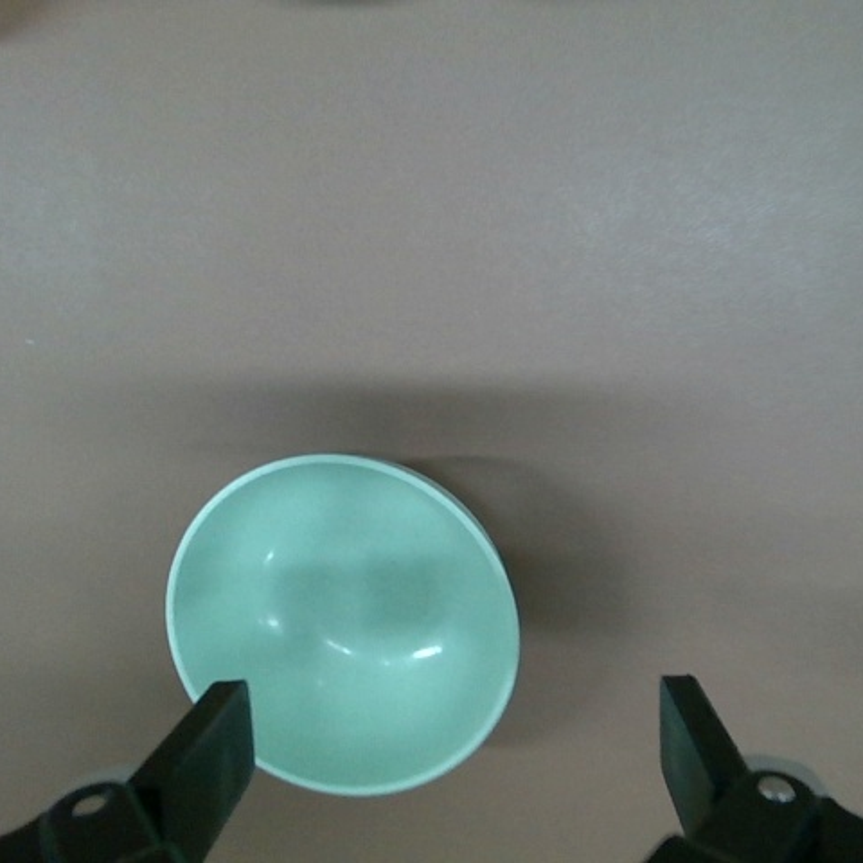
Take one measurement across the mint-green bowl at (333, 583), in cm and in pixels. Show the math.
Physical size ≈ 13.7 cm
Edges: (218, 493), (474, 748)
Size in the image = √((474 − 218)² + (748 − 493)²) = 361 px
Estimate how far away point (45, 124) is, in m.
0.285
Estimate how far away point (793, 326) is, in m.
0.269
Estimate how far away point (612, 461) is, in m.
0.285
